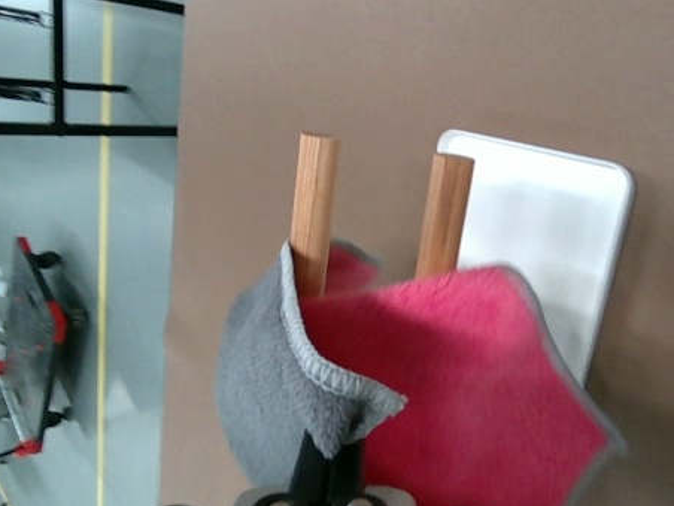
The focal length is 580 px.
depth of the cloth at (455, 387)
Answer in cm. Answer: 17.6
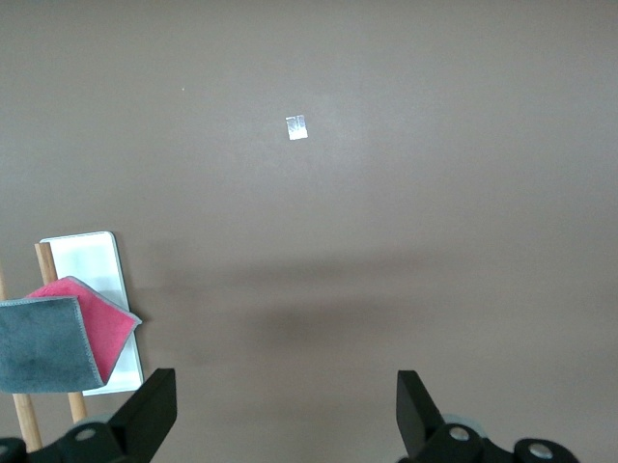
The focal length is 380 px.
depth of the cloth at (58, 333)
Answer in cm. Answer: 42.9
